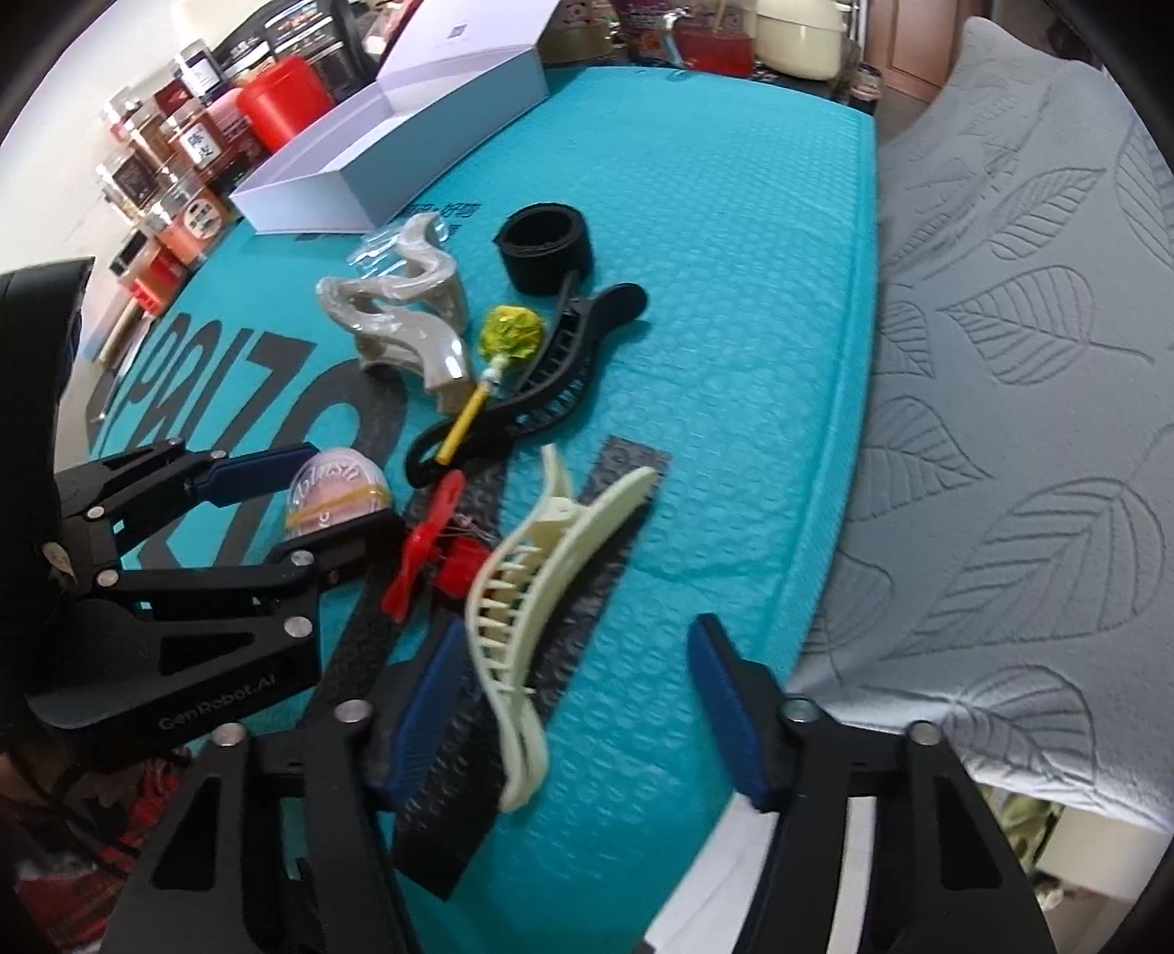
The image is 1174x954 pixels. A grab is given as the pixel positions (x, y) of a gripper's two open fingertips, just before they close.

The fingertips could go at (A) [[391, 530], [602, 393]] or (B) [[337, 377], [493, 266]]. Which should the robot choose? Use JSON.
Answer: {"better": "B", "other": "slips"}

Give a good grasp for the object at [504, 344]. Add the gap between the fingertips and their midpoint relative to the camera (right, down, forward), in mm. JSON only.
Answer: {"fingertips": [[354, 387], [502, 291]], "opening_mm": 77, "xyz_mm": [-65, -70, 178]}

